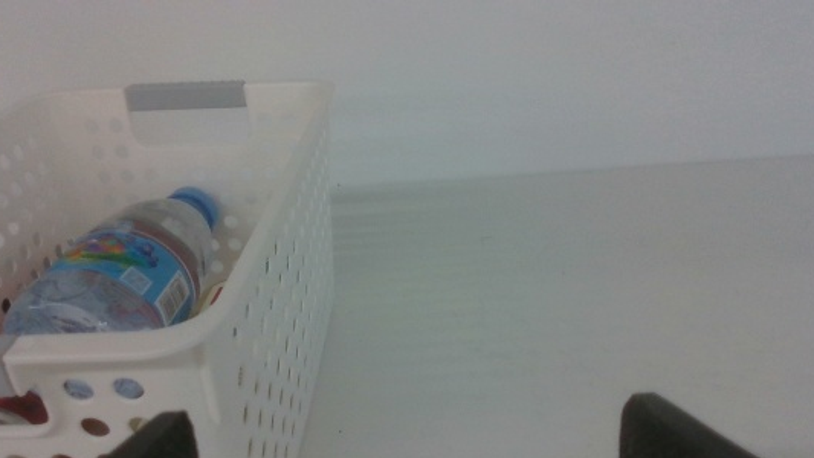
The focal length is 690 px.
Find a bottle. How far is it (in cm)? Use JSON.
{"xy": [121, 284], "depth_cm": 31.5}
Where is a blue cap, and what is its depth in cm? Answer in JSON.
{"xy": [191, 196], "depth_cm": 43.9}
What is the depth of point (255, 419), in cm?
26.0
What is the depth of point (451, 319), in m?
0.45
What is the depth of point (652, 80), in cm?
60.9
